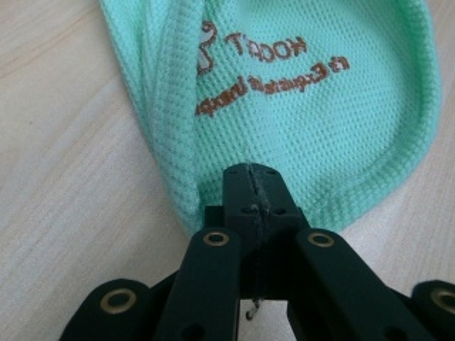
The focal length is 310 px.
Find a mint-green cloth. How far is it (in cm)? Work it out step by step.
Pixel: (289, 85)
Opposite edges: (138, 116), (437, 116)
Span in pixels = 437 − 138 = 299 px
True span ≈ 11.5 cm
Distance = focal length × true span / span in pixels = 310 × 11.5 / 299 = 11.9 cm
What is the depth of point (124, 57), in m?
0.108
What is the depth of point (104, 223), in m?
0.104
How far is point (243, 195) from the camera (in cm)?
8.3
